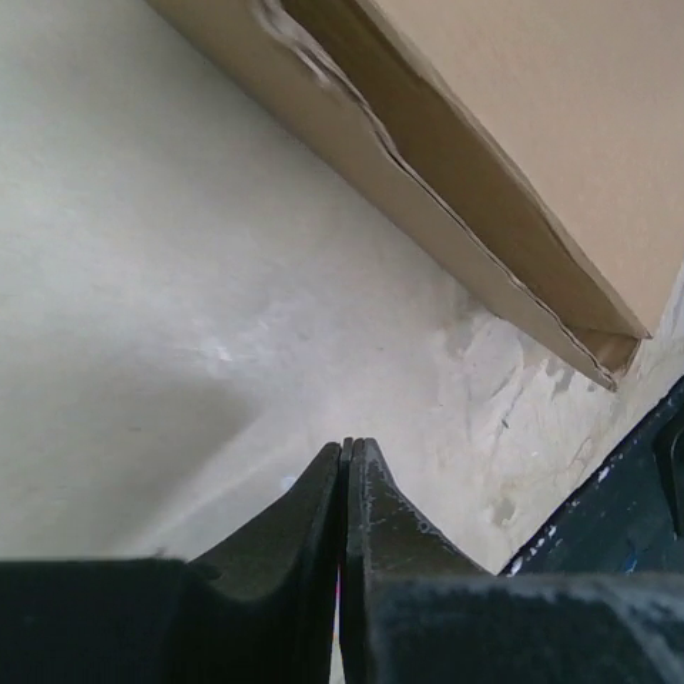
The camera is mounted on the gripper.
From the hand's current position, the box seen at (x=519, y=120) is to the right.
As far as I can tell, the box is 5 in from the camera.
